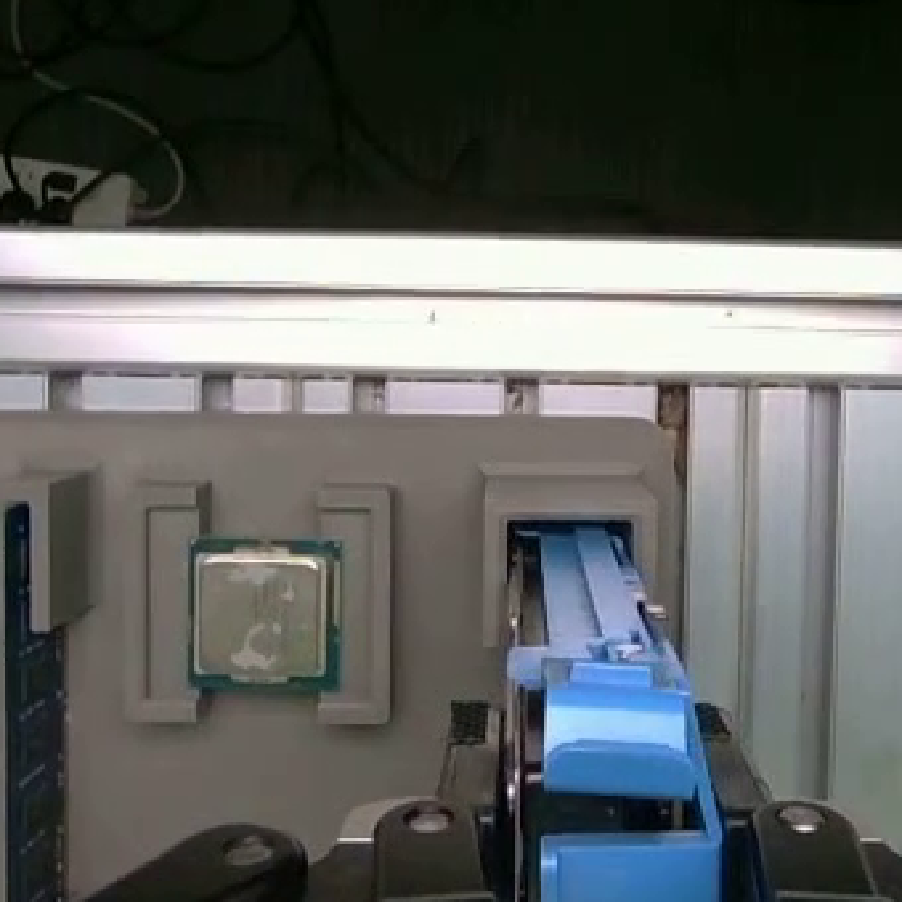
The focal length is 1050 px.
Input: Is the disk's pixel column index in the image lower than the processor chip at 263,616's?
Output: no
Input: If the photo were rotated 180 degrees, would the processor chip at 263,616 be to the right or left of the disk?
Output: right
